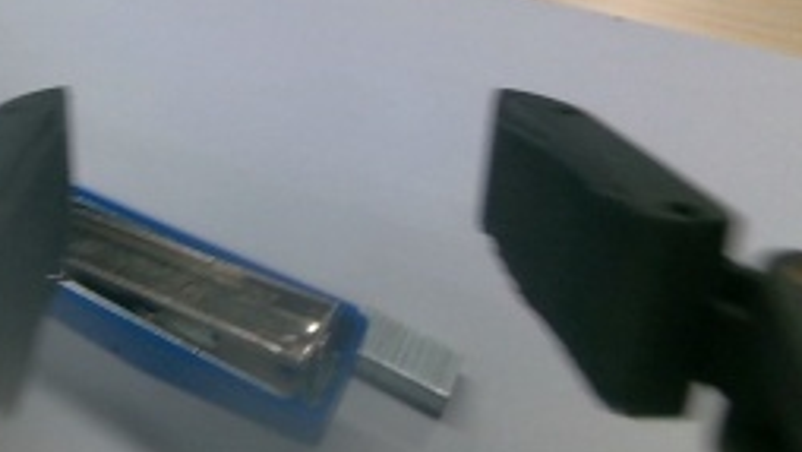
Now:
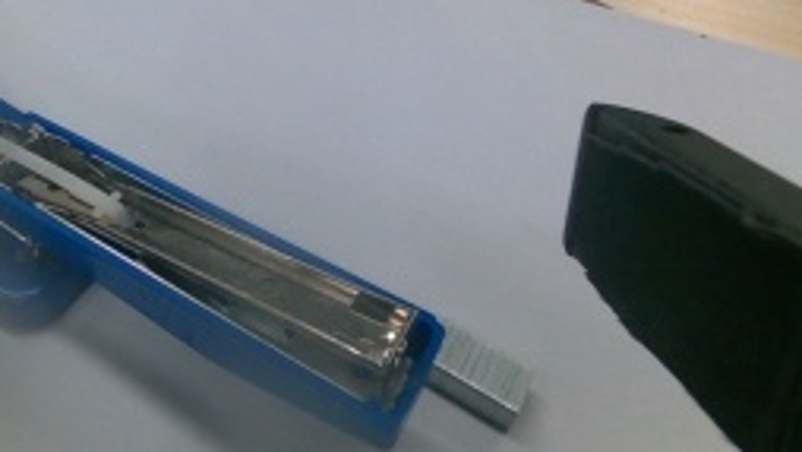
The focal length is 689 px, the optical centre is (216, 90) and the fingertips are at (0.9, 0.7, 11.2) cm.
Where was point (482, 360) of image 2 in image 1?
[413, 348]
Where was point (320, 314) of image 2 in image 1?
[242, 313]
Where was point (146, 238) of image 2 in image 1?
[68, 250]
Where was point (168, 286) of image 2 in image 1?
[91, 297]
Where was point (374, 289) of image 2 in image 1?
[298, 285]
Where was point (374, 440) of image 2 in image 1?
[301, 437]
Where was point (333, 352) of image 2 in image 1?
[253, 351]
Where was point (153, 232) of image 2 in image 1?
[75, 243]
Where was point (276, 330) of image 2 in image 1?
[200, 333]
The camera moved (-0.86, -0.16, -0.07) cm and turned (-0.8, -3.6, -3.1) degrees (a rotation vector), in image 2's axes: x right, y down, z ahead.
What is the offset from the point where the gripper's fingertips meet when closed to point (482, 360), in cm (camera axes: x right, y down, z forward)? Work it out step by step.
Same point in image 1: (413, 348)
Lens distortion: small
With the camera's turn undone = (413, 348) rotated by (0.8, 3.6, 3.1) degrees = (445, 354)
Parallax in x = 445 - 482 = -37 px
Pixels from centre = 445 - 216 = 229 px
Depth = (focal length * move right - pixels from centre * move ahead) / parallax = (689 * (-0.86) - 229 * (-0.07)) / (-37) = (-592.54 - (-16.03)) / (-37) = -576.51 / (-37) = 15.6 cm
Right of the camera = (x - centre x) * depth / focal length = (482 - 216) * 15.6 / 689 = 6.0 cm
Down from the camera = (y - centre y) * depth / focal length = (360 - 90) * 15.6 / 689 = 6.1 cm
From the fingertips = (right, down, depth) - fingertips = (6.0, 6.1, 15.6) - (0.9, 0.7, 11.2) = (5.1, 5.4, 4.4) cm
Between the fingers? no
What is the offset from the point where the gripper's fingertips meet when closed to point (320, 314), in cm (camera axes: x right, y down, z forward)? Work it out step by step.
Same point in image 1: (242, 313)
Lens distortion: small
With the camera's turn undone = (242, 313) rotated by (0.8, 3.6, 3.1) degrees = (273, 305)
Parallax in x = 273 - 320 = -47 px
Pixels from centre = 273 - 216 = 57 px
Depth = (focal length * move right - pixels from centre * move ahead) / parallax = (689 * (-0.86) - 57 * (-0.07)) / (-47) = (-592.54 - (-3.99)) / (-47) = -588.55 / (-47) = 12.5 cm
Right of the camera = (x - centre x) * depth / focal length = (320 - 216) * 12.5 / 689 = 1.9 cm
Down from the camera = (y - centre y) * depth / focal length = (314 - 90) * 12.5 / 689 = 4.1 cm
From the fingertips = (right, down, depth) - fingertips = (1.9, 4.1, 12.5) - (0.9, 0.7, 11.2) = (1.0, 3.4, 1.3) cm
Between the fingers? no
